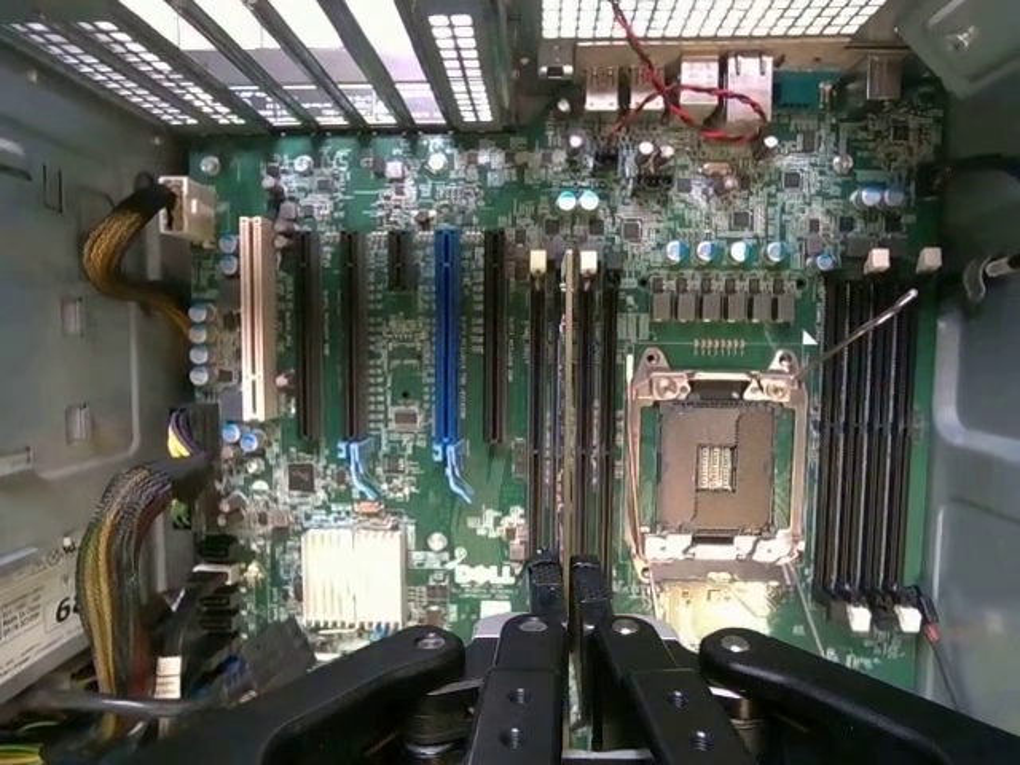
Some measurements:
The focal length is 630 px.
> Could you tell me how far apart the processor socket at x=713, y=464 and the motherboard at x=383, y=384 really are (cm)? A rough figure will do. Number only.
15
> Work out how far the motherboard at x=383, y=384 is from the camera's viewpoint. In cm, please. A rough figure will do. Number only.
28
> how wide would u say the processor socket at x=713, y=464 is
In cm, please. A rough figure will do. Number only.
8
